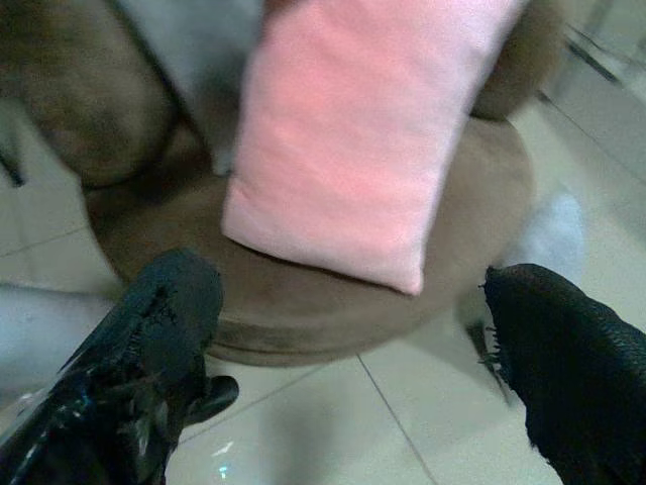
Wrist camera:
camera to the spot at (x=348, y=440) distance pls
80.6 cm.

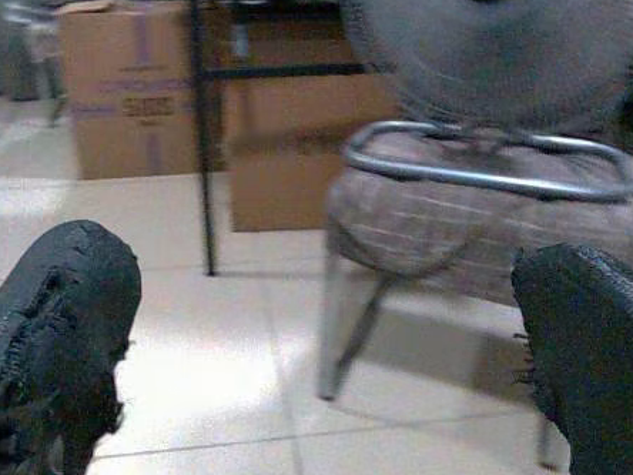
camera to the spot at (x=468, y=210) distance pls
76.3 cm.

